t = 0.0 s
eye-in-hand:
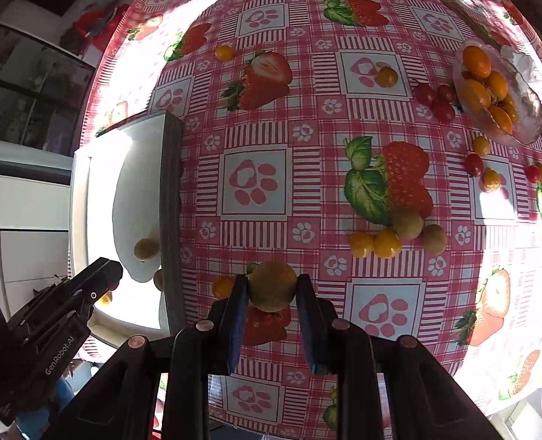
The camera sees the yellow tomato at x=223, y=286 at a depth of 20.0 cm.
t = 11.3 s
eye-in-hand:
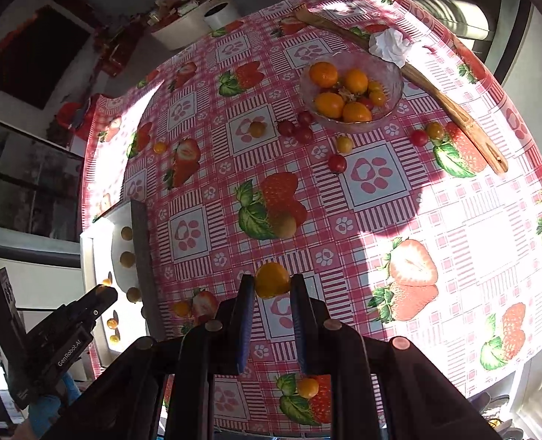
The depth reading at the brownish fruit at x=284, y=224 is 23.9 cm.
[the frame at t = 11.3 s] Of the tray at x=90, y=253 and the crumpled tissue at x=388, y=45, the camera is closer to the crumpled tissue.
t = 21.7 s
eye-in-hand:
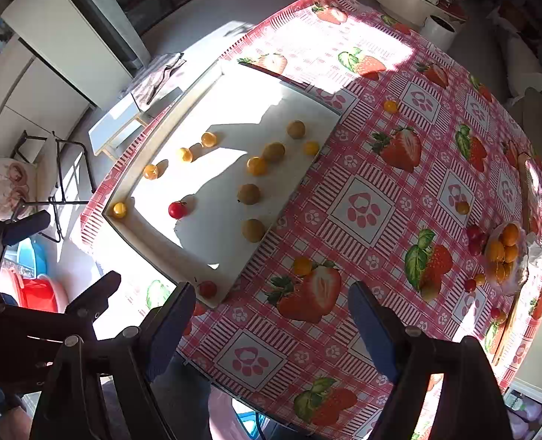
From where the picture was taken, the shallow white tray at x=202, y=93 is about 30.4 cm away.
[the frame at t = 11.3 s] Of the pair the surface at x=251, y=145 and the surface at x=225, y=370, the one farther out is the surface at x=251, y=145.
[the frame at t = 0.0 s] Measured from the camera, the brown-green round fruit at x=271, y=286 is 11.1 cm away.
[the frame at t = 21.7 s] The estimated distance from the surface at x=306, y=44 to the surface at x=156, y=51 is 129.6 cm.
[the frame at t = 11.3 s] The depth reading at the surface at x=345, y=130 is 23.2 cm.
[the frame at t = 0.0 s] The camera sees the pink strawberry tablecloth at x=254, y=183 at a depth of 21.2 cm.
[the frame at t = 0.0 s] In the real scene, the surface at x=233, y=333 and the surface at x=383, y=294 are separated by 15.4 cm, point to point.
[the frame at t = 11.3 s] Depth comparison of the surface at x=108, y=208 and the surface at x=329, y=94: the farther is the surface at x=108, y=208.
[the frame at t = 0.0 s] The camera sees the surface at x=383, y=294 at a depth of 17.5 cm.
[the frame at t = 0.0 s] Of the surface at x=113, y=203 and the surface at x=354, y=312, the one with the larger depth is the surface at x=113, y=203.
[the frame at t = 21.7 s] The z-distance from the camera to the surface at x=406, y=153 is 28.0 cm.
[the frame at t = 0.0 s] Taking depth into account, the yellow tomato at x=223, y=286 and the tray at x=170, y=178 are 12.1 cm apart.
